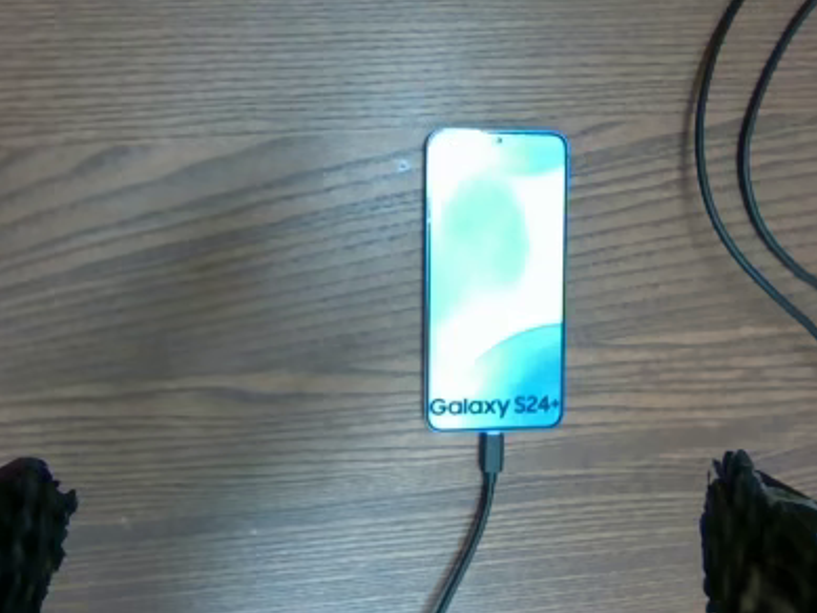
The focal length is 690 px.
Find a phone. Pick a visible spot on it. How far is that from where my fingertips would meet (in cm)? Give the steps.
Where the fingertips would meet: pixel (385, 498), depth ≈ 9.5 cm
Phone: pixel (496, 171), depth ≈ 35.5 cm
Forward = object depth − fingertip depth = 35.5 − 9.5 = 26.0 cm
Right of the fingertips ≈ 5.5 cm
Down from the fingertips ≈ -7.9 cm
Total distance = √(forward² + right² + down²) = √(26.0² + 5.5² + (-7.9)²) = 27.7 cm
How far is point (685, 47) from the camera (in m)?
0.375
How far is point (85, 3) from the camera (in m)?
0.334
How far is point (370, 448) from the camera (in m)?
0.363
